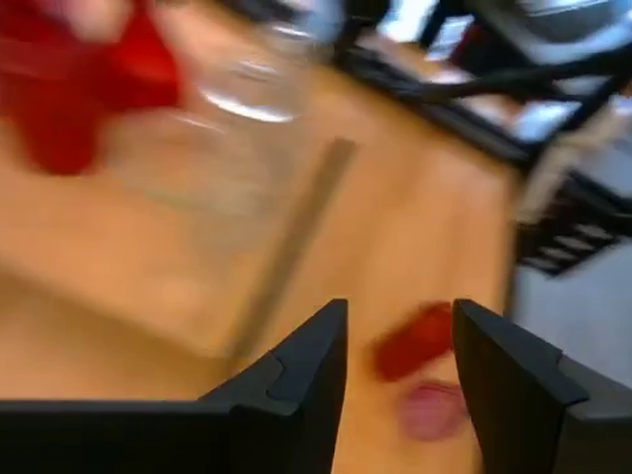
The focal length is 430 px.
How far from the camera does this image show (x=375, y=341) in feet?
1.53

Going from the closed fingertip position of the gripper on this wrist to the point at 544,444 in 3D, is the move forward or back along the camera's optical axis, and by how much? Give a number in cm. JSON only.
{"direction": "back", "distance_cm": 4.8}

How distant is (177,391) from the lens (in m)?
0.40

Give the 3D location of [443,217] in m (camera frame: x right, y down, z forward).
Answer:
(0.176, -0.026, 0.573)

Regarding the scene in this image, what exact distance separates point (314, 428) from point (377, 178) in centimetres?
52.7

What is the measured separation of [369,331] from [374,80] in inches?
15.24

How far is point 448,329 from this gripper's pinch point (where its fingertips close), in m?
0.28

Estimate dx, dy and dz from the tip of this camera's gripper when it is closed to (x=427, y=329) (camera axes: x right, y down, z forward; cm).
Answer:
(8.3, 6.7, 28.2)

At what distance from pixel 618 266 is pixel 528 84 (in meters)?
1.73

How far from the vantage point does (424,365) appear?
0.41 metres

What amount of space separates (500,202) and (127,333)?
51.6 centimetres

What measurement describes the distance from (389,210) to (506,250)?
18.0cm

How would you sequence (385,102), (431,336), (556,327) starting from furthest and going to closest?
1. (556,327)
2. (385,102)
3. (431,336)

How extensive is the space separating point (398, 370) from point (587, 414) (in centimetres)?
40.7

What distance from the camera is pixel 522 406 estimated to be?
6.6 cm

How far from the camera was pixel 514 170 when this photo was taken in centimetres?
65.8

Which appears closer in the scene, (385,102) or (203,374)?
(203,374)

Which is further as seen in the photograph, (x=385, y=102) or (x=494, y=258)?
(x=385, y=102)

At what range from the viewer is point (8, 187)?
29.7cm

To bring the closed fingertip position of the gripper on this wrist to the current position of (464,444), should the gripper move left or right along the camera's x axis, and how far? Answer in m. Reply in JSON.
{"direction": "right", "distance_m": 0.136}

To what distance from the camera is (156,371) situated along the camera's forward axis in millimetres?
401

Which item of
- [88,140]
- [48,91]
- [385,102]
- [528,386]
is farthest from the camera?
[385,102]

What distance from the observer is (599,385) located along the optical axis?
0.06 meters

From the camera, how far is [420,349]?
39.8 centimetres

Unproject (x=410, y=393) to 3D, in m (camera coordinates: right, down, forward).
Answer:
(0.101, 0.167, 0.447)

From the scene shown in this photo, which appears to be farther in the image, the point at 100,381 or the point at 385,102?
the point at 385,102

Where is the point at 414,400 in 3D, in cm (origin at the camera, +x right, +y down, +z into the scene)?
(10.5, 17.5, 44.4)
